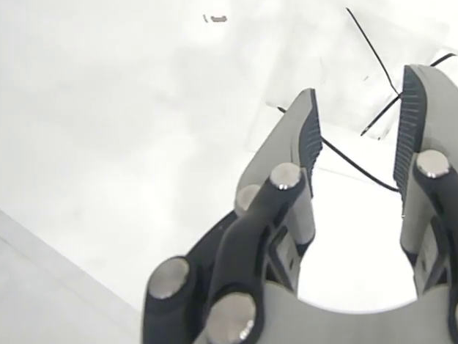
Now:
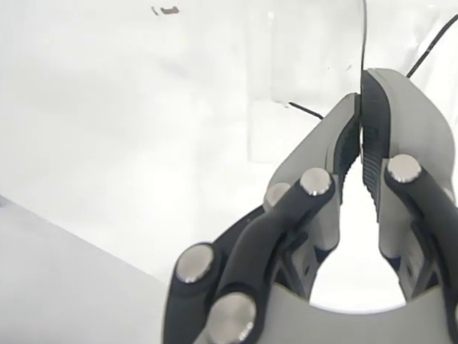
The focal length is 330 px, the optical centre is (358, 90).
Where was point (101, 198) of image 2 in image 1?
[100, 208]
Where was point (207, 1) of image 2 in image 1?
[253, 13]
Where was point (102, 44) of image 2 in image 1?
[149, 46]
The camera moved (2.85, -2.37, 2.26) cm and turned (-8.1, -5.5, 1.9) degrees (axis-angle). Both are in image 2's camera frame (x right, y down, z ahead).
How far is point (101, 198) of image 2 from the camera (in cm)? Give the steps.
Same point in image 1: (100, 208)
Lens distortion: small
Without the rotation = (100, 208) rotated by (8.1, 5.5, -1.9) degrees = (159, 159)
Disparity in x = 159 − 101 = 58 px
Pixels from centre = 159 − 358 = -199 px
Depth = (focal length × move right − pixels from centre × move ahead) / disparity = (330 × 2.85 − (-199) × 2.26) / 58 = (940.5 − (-449.74)) / 58 = 1390.24 / 58 = 24.0 cm
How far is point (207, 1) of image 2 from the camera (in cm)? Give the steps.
Same point in image 1: (253, 13)
Lens distortion: small
Without the rotation = (253, 13) rotated by (8.1, 5.5, -1.9) degrees = (280, -32)
Disparity in x = 280 − 207 = 73 px
Pixels from centre = 280 − 358 = -78 px
Depth = (focal length × move right − pixels from centre × move ahead) / disparity = (330 × 2.85 − (-78) × 2.26) / 73 = (940.5 − (-176.28)) / 73 = 1116.78 / 73 = 15.3 cm
